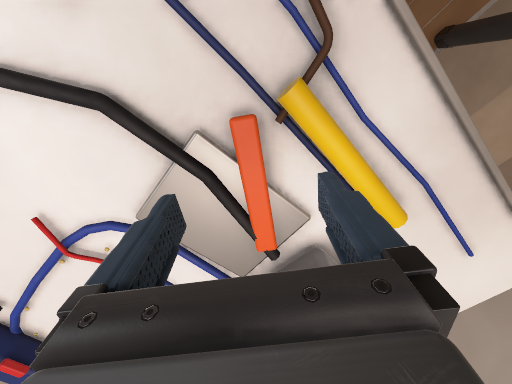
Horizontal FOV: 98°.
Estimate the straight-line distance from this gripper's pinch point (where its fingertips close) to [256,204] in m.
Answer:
0.172

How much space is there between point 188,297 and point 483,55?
138.9 cm

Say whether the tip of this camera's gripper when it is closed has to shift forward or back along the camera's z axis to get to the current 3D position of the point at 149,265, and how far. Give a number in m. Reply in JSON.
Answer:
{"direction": "back", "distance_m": 0.045}

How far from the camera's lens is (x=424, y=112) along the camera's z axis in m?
0.290

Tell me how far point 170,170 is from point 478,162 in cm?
44.6

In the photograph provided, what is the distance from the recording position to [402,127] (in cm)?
29.9

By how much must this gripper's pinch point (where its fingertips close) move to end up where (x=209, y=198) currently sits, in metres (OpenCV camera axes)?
(-0.064, 0.003, 0.179)

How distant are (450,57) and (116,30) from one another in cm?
120.8

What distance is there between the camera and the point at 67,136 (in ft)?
0.977

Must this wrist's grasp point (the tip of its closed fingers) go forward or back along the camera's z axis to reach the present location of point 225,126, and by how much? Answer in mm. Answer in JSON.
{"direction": "forward", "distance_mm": 141}

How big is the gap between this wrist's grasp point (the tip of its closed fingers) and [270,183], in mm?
185

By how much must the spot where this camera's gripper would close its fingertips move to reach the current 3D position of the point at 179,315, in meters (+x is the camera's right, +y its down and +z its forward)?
(-0.015, 0.026, -0.096)

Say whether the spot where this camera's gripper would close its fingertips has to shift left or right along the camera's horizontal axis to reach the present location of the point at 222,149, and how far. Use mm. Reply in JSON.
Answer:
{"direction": "left", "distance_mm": 40}

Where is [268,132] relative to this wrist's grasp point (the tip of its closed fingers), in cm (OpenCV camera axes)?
(2.2, -8.6, 14.6)

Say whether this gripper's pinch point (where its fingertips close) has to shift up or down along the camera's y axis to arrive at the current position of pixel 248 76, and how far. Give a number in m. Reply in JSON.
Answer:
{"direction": "up", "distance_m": 0.142}

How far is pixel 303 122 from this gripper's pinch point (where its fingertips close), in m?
0.154

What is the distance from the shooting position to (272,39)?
0.250 metres

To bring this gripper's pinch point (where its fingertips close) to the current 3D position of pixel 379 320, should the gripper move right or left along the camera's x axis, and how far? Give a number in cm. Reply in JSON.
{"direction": "right", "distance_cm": 3.3}

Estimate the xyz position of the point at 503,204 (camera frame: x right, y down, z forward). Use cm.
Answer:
(40.1, 2.0, 36.0)

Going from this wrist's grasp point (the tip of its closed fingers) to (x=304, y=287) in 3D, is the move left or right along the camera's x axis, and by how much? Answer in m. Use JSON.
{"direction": "right", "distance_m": 0.018}
